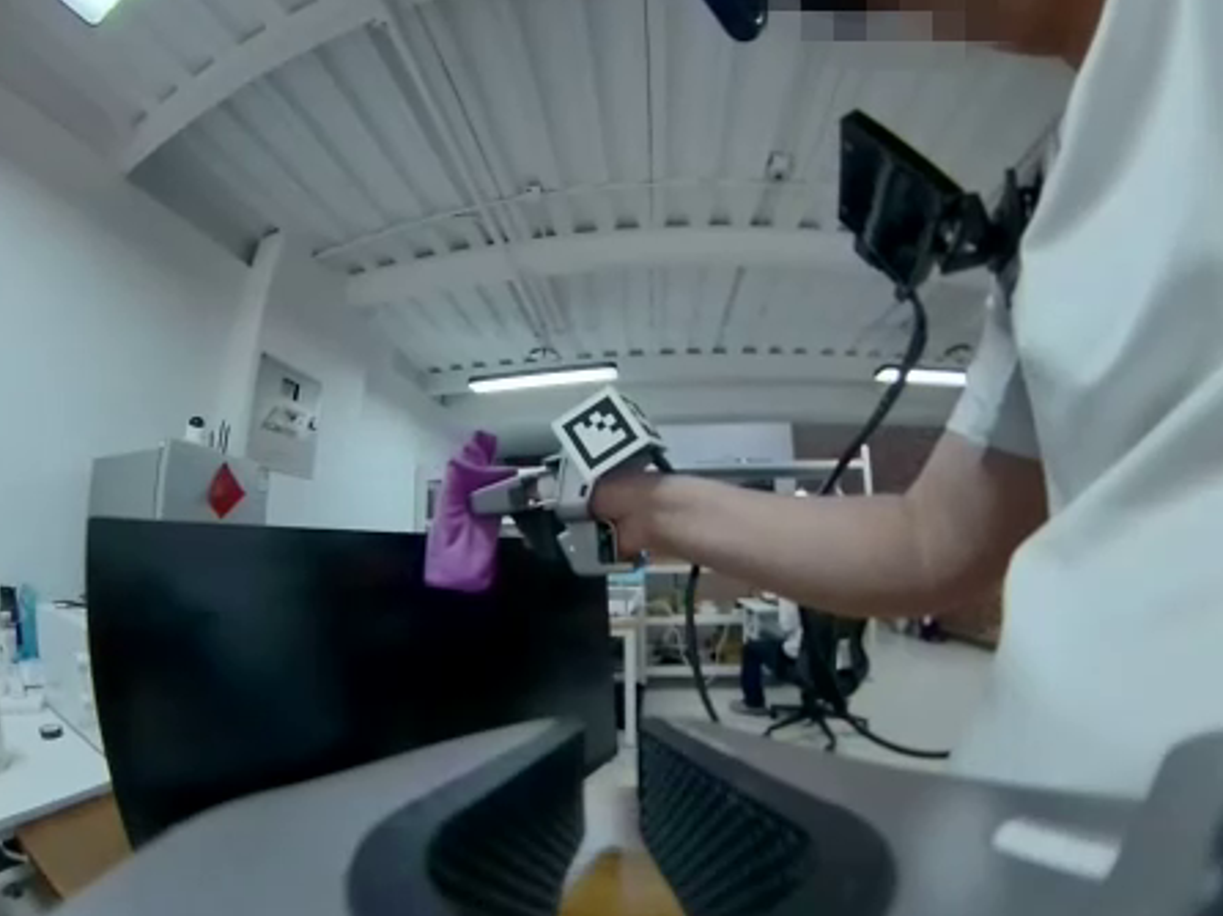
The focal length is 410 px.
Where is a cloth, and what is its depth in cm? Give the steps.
Location: (459, 533)
Endpoints: (454, 591), (483, 432)
Apparent size = sqrt((483 - 454)^2 + (591 - 432)^2) = 162 px
True size ≈ 16.0 cm
Depth = focal length * true size / apparent size = 410 * 16.0 / 162 = 40.5 cm
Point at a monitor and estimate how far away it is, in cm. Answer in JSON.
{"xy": [330, 643], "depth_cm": 29.3}
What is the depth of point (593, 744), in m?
0.544
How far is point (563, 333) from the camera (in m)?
3.078
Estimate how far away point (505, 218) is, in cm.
181.7
